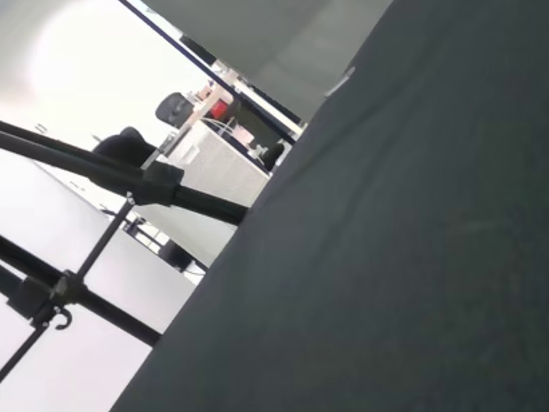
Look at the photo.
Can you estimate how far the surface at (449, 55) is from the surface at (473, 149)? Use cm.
16.1 centimeters.

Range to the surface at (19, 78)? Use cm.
617.2 centimeters.

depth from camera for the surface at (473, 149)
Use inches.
12.4 inches.

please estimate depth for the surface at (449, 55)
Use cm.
46.1 centimeters.

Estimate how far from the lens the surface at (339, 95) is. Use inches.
28.1 inches.

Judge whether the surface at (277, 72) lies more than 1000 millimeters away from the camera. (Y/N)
Y.

